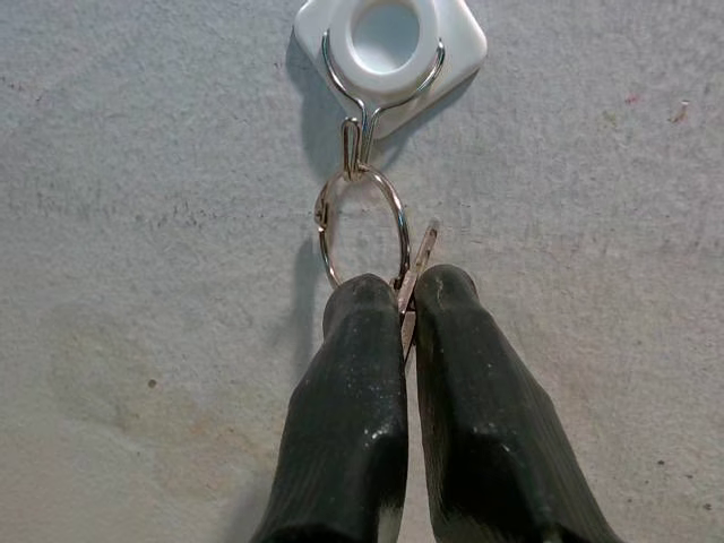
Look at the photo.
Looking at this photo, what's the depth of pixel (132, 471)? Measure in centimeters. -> About 20.0 centimeters from the camera.
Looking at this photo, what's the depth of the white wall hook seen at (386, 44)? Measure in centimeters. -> About 12.3 centimeters from the camera.
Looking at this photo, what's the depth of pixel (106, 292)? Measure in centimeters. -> About 17.3 centimeters from the camera.
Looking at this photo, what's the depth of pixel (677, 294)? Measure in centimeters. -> About 13.1 centimeters from the camera.
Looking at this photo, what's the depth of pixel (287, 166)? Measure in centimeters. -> About 14.4 centimeters from the camera.
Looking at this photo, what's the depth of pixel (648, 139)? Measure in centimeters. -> About 12.0 centimeters from the camera.
